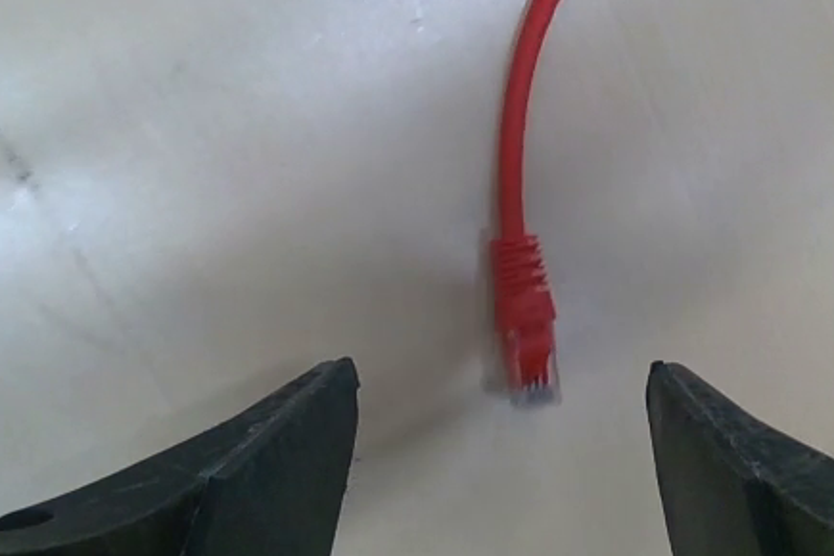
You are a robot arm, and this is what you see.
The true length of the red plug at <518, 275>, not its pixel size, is 4.5 cm.
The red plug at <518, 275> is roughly 1.5 cm across.
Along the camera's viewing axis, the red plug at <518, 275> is 18.3 cm out.
